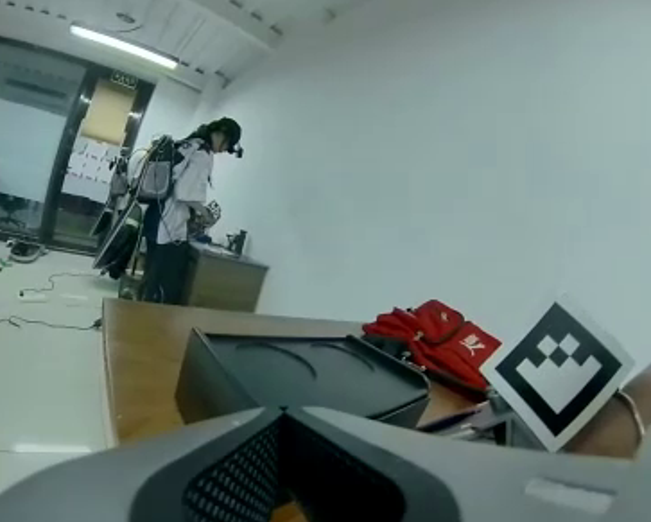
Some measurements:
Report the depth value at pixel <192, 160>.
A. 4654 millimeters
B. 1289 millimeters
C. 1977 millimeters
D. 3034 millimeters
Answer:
B. 1289 millimeters
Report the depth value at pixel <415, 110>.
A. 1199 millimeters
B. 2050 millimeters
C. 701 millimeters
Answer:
A. 1199 millimeters
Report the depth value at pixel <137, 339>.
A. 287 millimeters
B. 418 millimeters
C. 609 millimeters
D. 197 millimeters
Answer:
A. 287 millimeters
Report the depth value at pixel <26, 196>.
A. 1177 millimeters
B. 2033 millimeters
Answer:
B. 2033 millimeters
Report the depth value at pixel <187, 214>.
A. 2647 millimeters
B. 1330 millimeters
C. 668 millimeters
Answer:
B. 1330 millimeters
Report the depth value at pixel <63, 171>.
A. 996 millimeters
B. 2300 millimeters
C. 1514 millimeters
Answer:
B. 2300 millimeters
